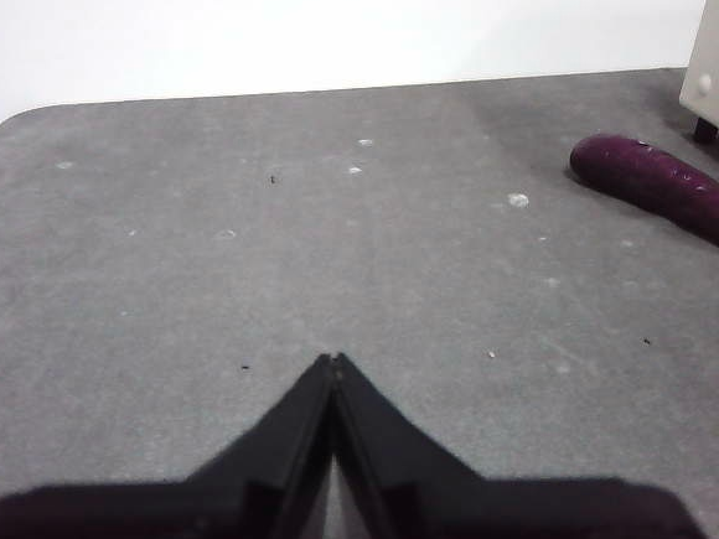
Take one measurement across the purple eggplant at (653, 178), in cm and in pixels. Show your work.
Real size ≈ 4.2 cm
Edges: (641, 206), (665, 152)
Size in the image = √((665 - 641)² + (206 - 152)²) = 59 px
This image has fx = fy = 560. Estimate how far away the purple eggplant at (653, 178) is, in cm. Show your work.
Depth = focal length × real size / size in the image = 560 × 4.2 / 59 = 39.9 cm
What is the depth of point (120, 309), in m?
0.35
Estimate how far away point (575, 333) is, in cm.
31.3
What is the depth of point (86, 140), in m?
0.61
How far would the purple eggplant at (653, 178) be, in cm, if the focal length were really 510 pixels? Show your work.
Depth = focal length × real size / size in the image = 510 × 4.2 / 59 = 36.3 cm
